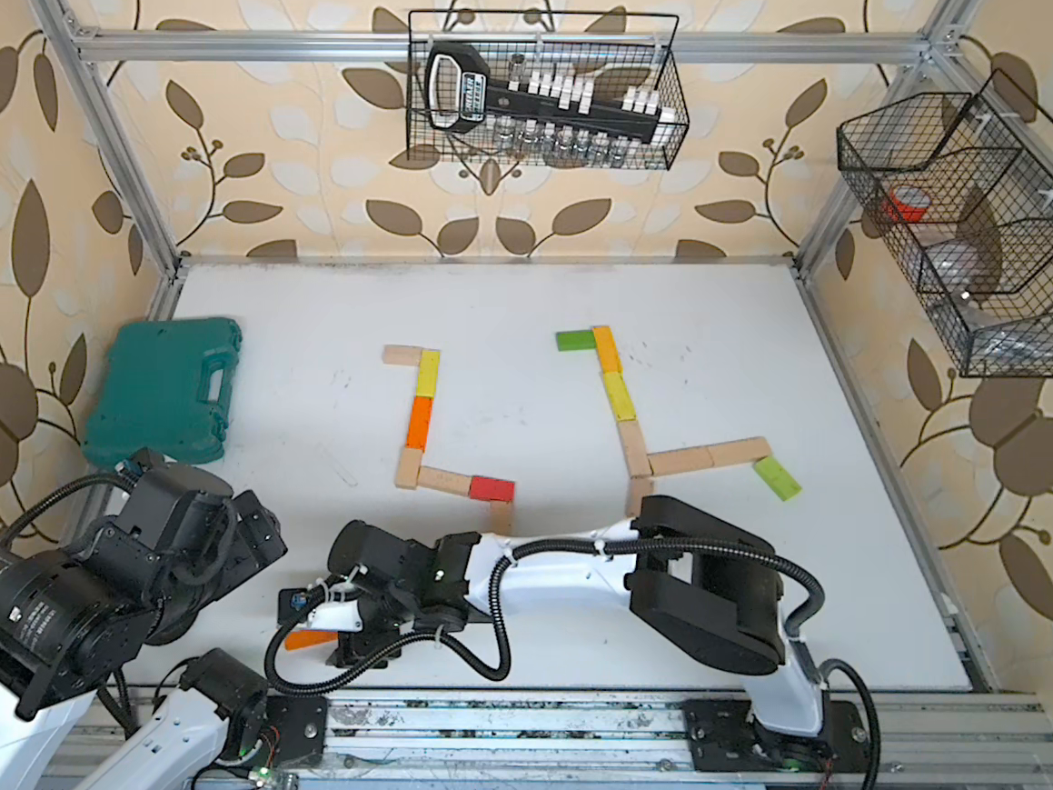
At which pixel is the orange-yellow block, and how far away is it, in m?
(605, 340), 1.101 m
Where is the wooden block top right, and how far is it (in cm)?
(678, 460), 96.6 cm
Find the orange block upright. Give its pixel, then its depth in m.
(417, 432), 0.998 m
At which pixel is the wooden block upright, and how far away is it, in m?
(742, 451), 0.978 m
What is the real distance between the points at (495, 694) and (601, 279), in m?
0.70
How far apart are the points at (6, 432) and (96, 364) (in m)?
0.21
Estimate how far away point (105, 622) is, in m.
0.41
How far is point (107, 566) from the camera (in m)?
0.45
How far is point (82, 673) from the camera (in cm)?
39.8
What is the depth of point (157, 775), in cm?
56.9
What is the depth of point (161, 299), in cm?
123.8
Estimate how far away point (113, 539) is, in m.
0.46
